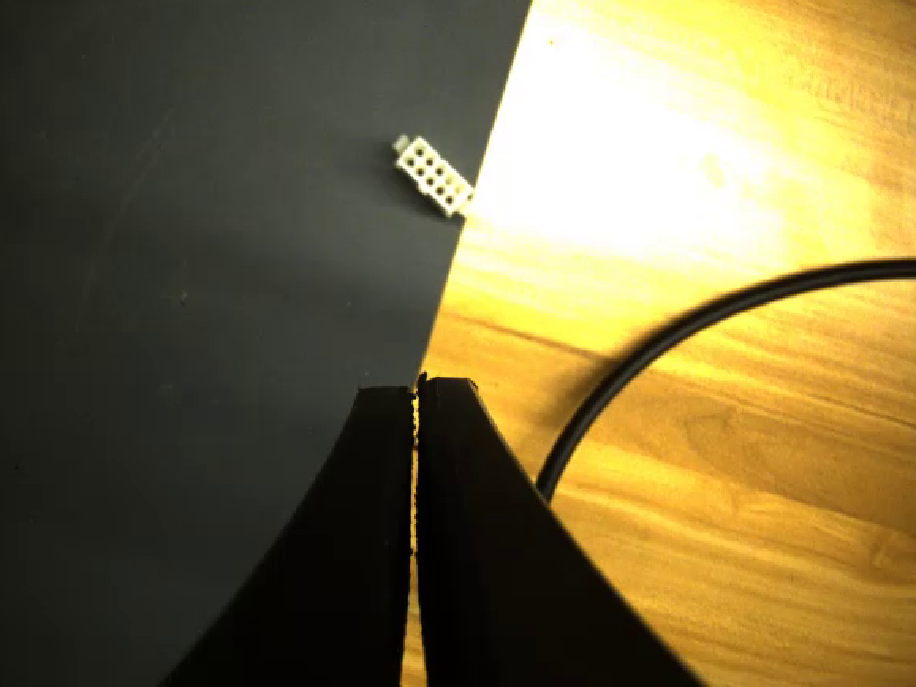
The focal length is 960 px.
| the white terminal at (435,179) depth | 26.1 centimeters. |
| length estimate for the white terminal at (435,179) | 2.8 centimeters. |
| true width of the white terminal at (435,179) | 1.1 centimeters. |
